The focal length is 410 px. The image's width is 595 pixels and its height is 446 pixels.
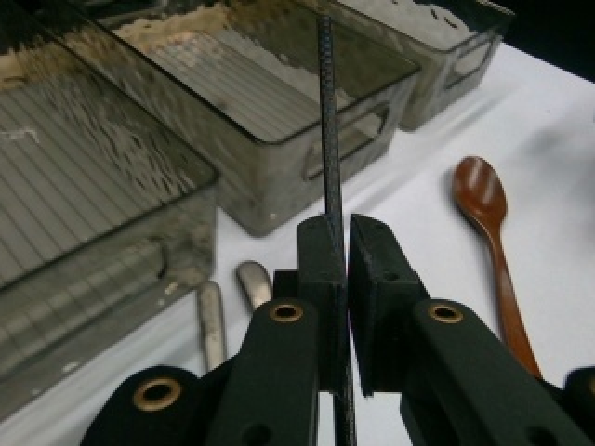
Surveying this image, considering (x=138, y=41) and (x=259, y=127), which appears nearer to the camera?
(x=259, y=127)

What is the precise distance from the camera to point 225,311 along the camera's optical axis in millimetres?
224

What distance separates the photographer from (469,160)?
0.311 meters

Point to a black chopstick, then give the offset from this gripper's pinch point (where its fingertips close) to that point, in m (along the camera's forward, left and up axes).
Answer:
(328, 119), offset (0.011, 0.002, 0.039)

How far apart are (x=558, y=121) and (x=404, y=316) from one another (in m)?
0.432

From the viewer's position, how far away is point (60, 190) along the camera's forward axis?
0.858 feet

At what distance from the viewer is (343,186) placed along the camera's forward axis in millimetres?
302

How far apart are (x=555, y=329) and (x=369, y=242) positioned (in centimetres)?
21.8

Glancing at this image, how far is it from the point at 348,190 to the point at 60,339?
20.3 centimetres

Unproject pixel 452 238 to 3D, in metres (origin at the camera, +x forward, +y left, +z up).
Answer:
(0.282, -0.109, -0.011)

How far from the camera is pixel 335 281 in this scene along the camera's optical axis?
0.078m

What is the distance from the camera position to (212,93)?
0.359 metres

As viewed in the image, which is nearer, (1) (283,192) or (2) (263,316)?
(2) (263,316)

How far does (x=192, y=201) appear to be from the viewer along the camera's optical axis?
17.8 centimetres

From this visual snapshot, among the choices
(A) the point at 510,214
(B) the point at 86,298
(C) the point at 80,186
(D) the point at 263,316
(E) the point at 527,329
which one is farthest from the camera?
(A) the point at 510,214

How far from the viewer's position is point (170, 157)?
21.1 centimetres

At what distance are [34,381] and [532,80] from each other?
1.740 feet

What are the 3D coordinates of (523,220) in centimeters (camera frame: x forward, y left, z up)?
(30.5, -17.3, 0.2)
